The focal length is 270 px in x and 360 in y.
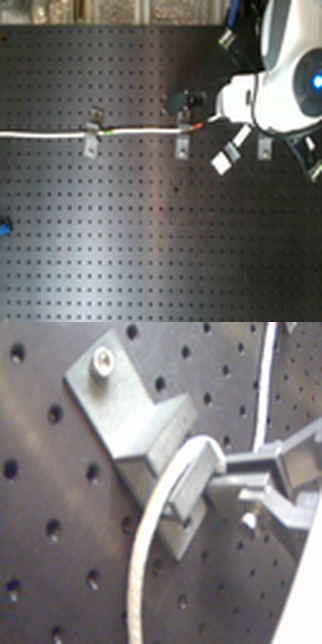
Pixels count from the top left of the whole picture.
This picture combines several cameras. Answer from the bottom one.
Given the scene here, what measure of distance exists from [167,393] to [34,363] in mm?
66

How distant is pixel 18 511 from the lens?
0.089m

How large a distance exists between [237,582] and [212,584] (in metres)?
0.026

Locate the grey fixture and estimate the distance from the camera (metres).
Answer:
(129,406), 0.114 metres

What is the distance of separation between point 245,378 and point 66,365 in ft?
0.398

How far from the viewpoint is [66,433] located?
0.100 metres

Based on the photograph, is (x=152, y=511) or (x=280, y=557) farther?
(x=280, y=557)

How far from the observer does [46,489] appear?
9.5 centimetres

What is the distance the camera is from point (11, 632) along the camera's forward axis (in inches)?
3.38

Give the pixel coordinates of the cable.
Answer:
(147, 522)

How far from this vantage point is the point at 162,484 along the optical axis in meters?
0.107

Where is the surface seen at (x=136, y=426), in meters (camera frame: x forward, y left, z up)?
(0.115, 0.012, 0.019)

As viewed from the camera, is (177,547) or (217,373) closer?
(177,547)

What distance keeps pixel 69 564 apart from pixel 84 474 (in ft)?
0.094

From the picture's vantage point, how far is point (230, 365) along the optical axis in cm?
16.1

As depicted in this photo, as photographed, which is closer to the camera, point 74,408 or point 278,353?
point 74,408

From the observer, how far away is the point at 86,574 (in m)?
0.106

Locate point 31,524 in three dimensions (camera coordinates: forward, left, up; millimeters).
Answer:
(92, 50, -11)

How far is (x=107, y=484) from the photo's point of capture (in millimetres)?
111
